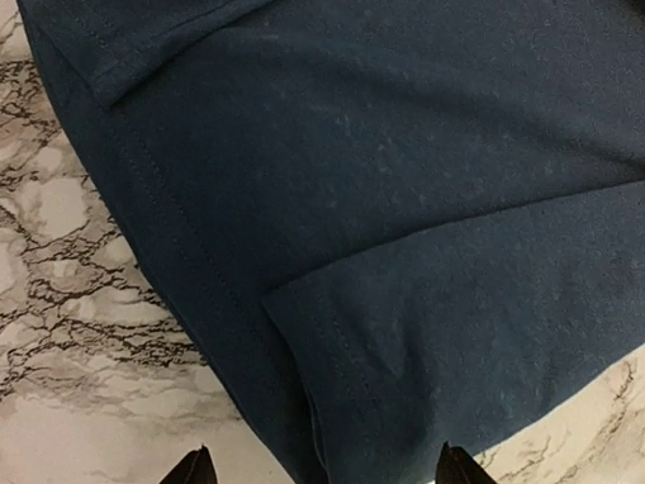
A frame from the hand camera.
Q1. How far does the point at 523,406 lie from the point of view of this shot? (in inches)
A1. 5.4 in

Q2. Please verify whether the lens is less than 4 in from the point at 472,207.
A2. nope

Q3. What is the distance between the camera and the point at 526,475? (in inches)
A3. 6.2 in

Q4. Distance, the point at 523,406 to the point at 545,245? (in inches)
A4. 2.4 in

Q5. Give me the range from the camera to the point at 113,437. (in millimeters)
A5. 140 mm

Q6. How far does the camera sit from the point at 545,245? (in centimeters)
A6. 14.6 cm

